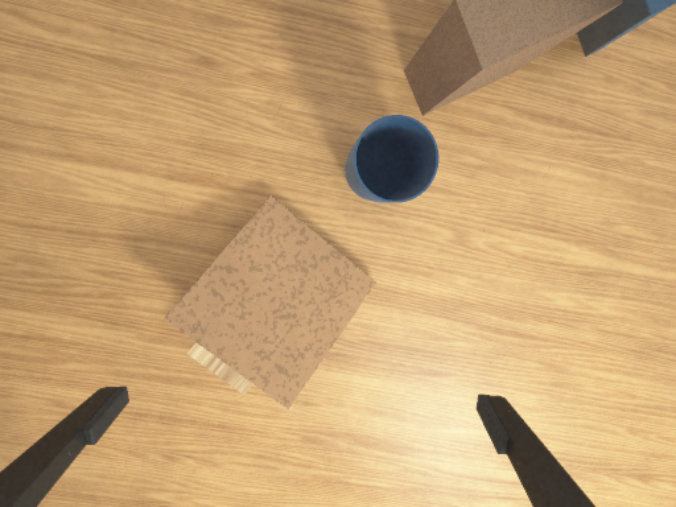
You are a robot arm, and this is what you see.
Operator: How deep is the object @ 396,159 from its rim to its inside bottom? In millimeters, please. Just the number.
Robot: 79
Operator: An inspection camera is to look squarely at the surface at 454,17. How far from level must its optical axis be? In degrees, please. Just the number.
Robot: 1
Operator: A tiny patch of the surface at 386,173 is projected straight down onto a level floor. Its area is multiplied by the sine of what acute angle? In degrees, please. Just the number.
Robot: 90
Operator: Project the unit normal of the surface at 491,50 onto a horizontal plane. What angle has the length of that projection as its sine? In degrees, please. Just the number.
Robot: 0
